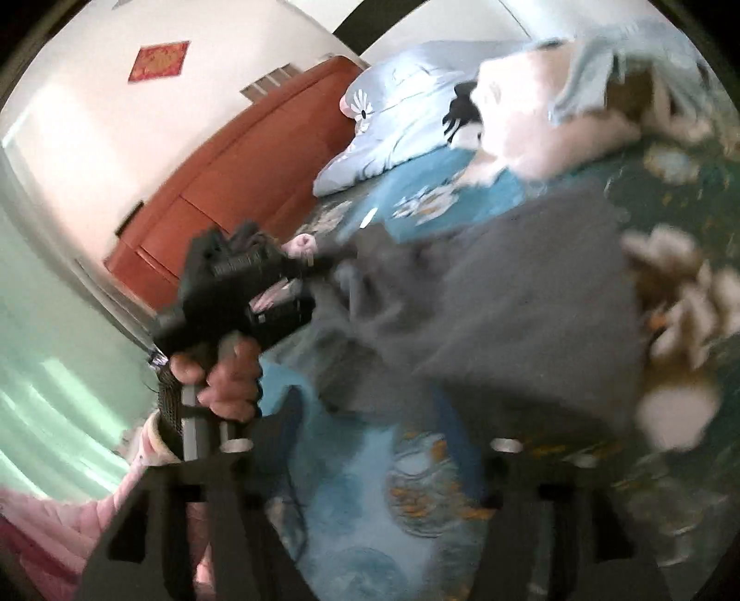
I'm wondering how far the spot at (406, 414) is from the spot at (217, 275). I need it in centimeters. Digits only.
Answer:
16.7
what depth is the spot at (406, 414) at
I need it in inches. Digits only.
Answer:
7.8
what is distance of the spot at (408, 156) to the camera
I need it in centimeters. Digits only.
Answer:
66.3
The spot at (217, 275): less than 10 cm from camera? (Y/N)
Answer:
N
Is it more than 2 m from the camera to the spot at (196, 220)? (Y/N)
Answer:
N
